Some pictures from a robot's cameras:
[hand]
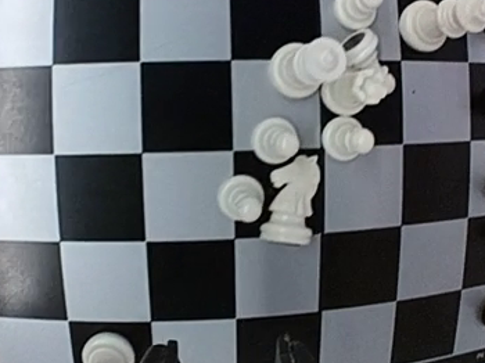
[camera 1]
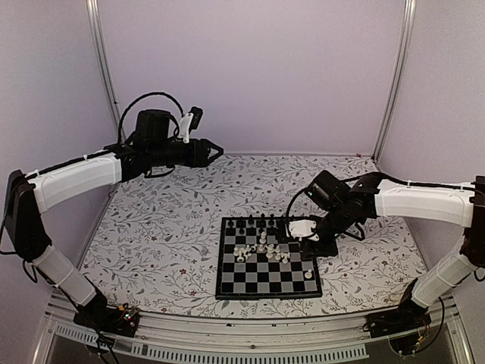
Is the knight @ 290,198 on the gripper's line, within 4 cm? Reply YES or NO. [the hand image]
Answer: YES
